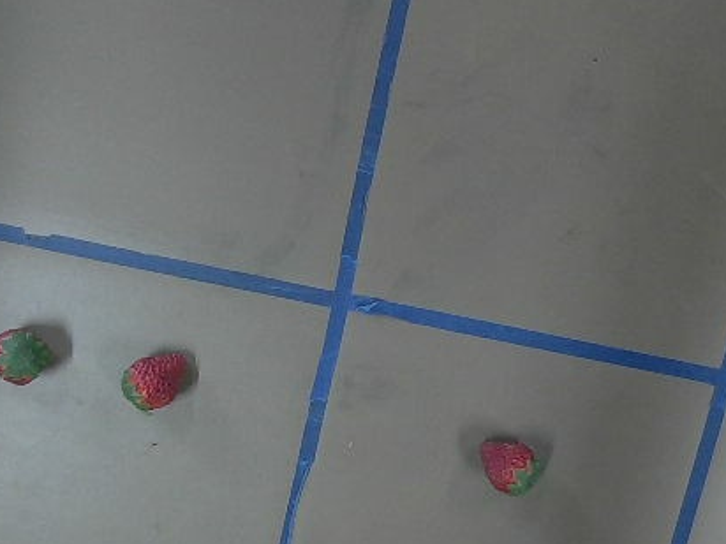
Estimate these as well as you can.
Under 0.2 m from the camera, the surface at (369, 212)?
no
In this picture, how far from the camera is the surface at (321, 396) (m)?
0.490
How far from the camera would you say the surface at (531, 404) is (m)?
0.494
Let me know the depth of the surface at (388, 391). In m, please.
0.491
